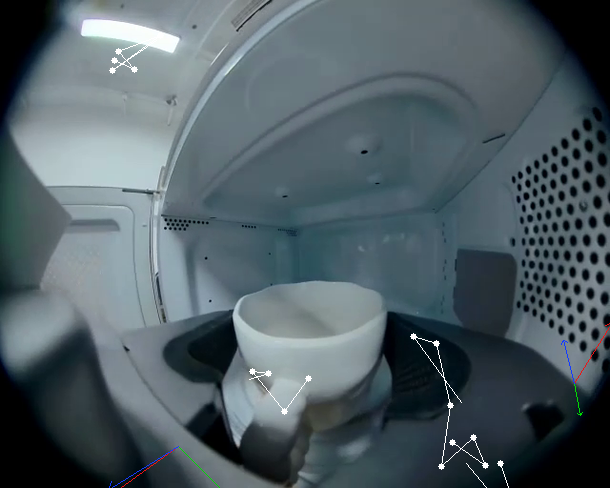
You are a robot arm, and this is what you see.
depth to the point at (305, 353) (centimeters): 5.0
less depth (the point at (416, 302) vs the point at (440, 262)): point at (440, 262)
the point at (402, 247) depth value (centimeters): 21.4
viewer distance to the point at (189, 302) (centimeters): 15.0
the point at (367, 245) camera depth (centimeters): 25.2
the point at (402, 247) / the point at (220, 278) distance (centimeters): 30.1
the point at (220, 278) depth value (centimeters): 20.7
